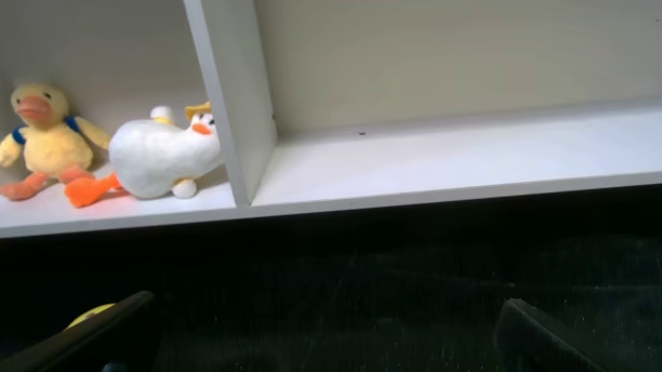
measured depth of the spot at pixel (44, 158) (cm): 39.5
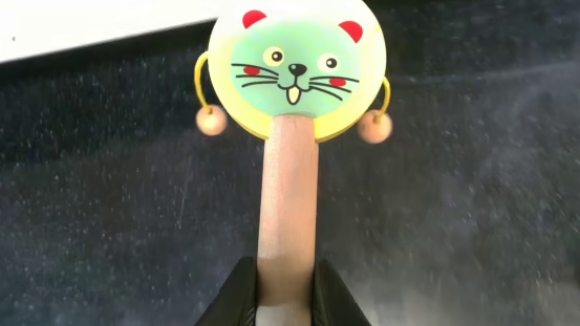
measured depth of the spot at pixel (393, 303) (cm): 21.6
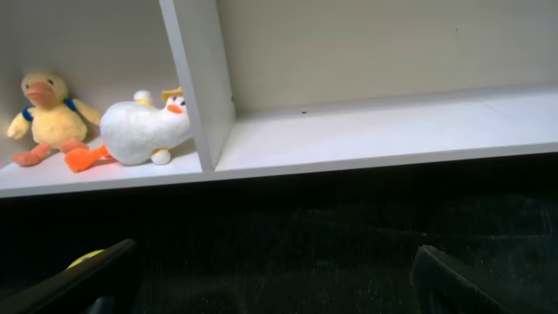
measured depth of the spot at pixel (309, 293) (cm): 26.9
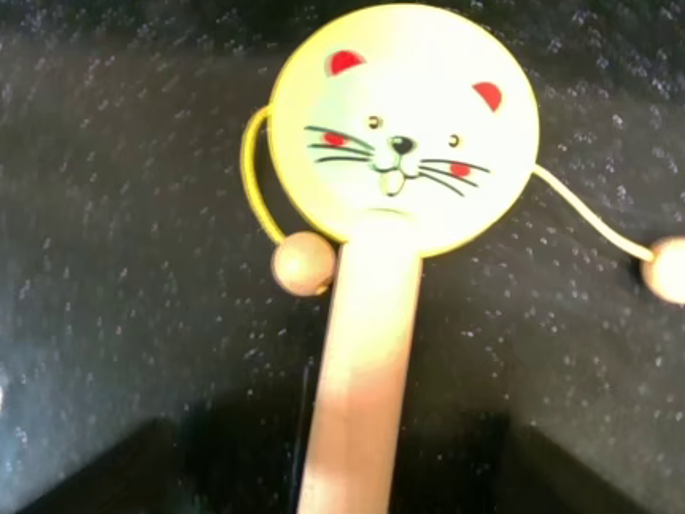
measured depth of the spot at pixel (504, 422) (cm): 9.9
